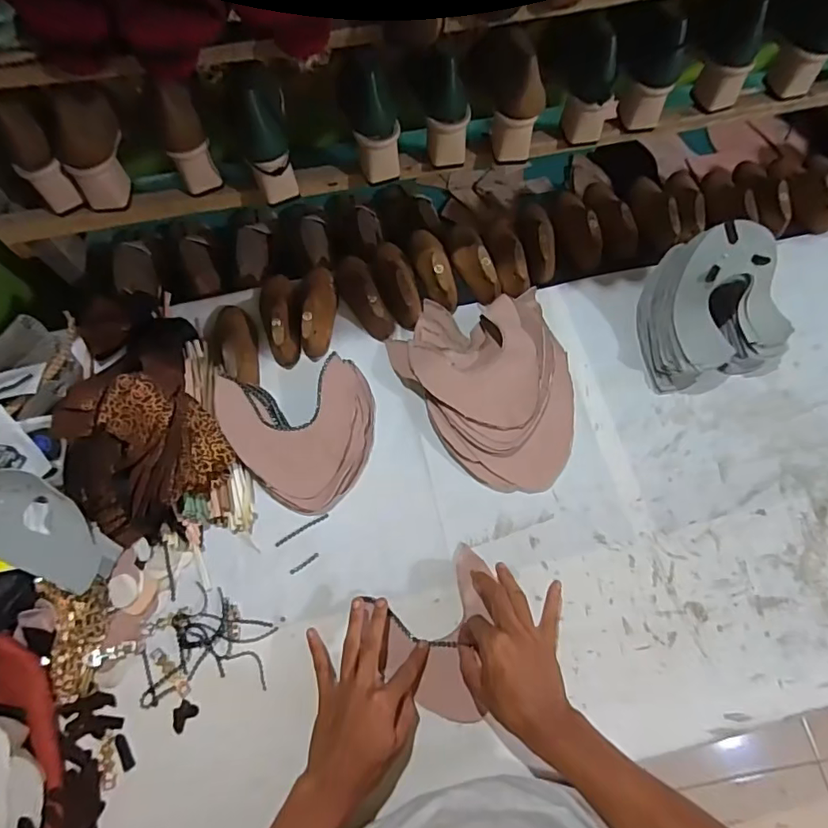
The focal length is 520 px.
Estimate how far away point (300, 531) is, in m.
0.63
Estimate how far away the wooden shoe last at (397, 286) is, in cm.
73.2
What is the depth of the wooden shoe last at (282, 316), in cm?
72.1
